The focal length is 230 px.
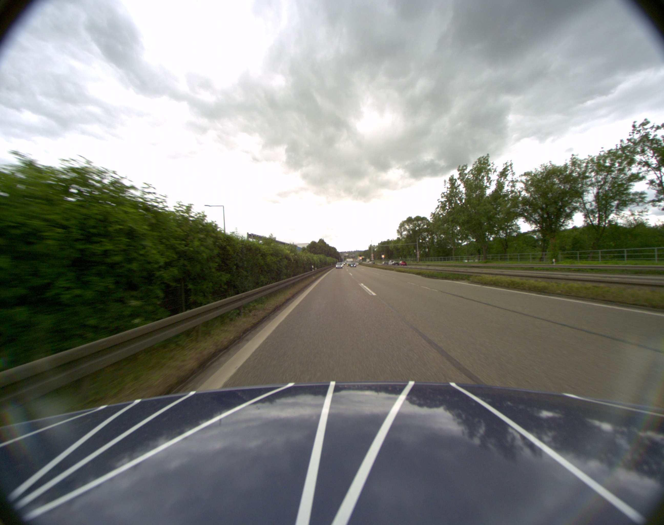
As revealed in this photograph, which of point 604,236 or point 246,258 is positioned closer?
point 246,258

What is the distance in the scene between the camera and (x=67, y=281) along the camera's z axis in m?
2.96

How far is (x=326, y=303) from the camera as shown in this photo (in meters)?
9.75

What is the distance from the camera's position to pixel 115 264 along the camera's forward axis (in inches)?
129

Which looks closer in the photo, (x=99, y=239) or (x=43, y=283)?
(x=43, y=283)

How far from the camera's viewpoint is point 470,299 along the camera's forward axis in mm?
9702

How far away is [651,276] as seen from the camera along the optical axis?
53.5 ft

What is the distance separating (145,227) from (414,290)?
12.1 metres

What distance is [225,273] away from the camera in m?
7.25

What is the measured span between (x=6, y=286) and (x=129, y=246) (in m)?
1.57

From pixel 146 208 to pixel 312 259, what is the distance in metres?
25.8

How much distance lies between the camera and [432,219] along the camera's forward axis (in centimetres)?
6056

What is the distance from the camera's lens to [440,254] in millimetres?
69919

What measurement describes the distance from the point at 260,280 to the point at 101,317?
23.3ft

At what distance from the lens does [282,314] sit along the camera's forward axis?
7752 mm

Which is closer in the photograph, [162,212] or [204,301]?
[162,212]

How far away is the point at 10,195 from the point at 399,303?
9306mm

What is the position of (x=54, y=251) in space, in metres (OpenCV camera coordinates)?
(-3.17, -0.16, 2.65)

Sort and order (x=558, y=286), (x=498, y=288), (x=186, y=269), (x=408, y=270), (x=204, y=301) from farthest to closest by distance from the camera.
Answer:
1. (x=408, y=270)
2. (x=498, y=288)
3. (x=558, y=286)
4. (x=204, y=301)
5. (x=186, y=269)

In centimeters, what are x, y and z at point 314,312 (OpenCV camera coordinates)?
(-63, 162, 794)

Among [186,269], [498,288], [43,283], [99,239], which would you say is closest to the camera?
[43,283]

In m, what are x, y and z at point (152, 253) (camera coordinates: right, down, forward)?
(-2.93, -0.19, 3.77)

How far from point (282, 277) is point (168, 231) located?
9589 millimetres
